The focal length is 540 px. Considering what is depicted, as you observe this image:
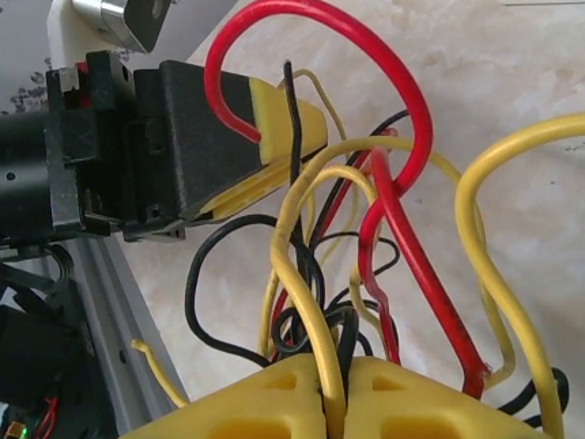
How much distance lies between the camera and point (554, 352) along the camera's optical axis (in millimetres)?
206

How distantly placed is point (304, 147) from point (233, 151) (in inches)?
1.13

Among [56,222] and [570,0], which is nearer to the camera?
[56,222]

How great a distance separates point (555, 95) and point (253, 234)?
0.686 feet

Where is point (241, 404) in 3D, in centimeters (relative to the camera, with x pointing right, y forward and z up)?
(-0.7, 7.6, -2.5)

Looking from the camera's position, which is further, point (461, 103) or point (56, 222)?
point (461, 103)

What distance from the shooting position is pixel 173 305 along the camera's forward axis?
15.49 inches

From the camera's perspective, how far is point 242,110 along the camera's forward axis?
7.97 inches

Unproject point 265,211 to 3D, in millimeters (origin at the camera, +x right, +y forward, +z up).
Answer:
(-18, 376, 6)

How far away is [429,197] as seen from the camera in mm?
287

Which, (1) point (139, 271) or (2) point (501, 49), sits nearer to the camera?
(2) point (501, 49)

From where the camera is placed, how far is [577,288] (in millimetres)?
211

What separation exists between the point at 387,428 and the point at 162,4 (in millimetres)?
227

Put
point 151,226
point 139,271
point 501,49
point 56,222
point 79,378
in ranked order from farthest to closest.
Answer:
point 139,271
point 79,378
point 501,49
point 151,226
point 56,222

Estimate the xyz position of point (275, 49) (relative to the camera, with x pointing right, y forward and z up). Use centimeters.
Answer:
(-1.6, 49.8, 16.1)

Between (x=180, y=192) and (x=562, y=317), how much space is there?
158mm

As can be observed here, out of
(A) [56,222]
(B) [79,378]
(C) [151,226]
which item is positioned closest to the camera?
(A) [56,222]

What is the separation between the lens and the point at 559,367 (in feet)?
0.662

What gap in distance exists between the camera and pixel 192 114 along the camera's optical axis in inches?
7.97

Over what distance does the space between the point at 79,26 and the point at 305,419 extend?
20.4 centimetres

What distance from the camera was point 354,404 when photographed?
7.5 cm

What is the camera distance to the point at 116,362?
16.53 inches

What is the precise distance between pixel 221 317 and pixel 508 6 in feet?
0.882
